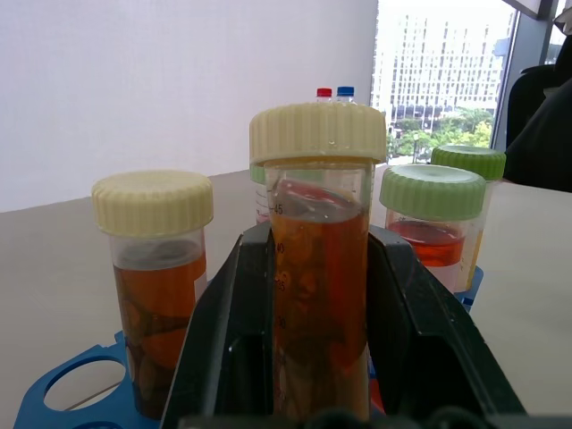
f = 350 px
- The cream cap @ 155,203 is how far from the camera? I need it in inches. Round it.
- approximately 4 inches
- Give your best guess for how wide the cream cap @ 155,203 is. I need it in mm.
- approximately 40 millimeters
